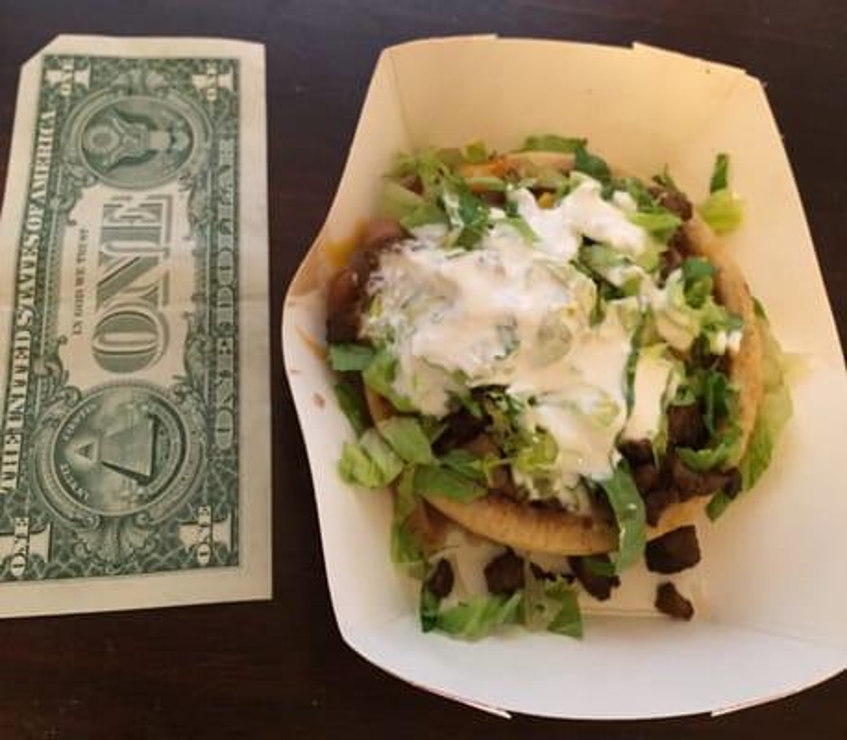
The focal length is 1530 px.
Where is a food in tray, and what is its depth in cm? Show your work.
Position in the image: (550, 376)
Edge pixels: (535, 139), (564, 631)
Apparent size = sqrt((564 - 535)^2 + (631 - 139)^2) = 493 px
True size: about 13.0 cm
Depth = focal length * true size / apparent size = 1530 * 13.0 / 493 = 40.3 cm
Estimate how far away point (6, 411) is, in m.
0.414
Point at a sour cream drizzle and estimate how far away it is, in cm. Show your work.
Position in the image: (520, 326)
Edge pixels: (391, 252), (657, 404)
Apparent size = sqrt((657 - 391)^2 + (404 - 252)^2) = 306 px
True size: about 7.9 cm
Depth = focal length * true size / apparent size = 1530 * 7.9 / 306 = 39.5 cm
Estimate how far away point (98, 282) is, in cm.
43.5
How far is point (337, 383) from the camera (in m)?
0.409
